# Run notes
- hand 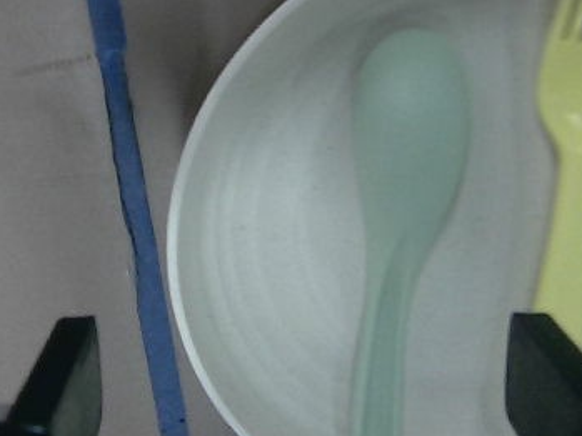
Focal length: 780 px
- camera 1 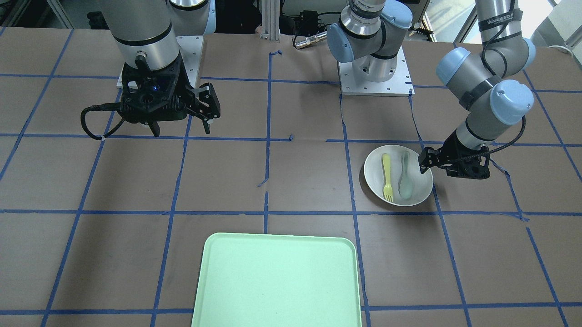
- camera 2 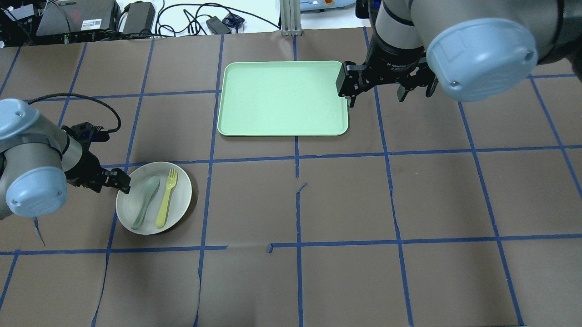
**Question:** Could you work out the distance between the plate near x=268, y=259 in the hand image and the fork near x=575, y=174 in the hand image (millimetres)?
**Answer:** about 99 millimeters

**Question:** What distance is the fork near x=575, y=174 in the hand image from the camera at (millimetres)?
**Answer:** about 243 millimeters

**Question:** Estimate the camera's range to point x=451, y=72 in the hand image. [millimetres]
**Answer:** about 242 millimeters

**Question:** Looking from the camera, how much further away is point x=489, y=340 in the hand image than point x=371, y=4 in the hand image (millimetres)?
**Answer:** about 49 millimeters

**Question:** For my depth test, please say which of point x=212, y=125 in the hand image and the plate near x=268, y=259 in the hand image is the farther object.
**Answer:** the plate near x=268, y=259 in the hand image

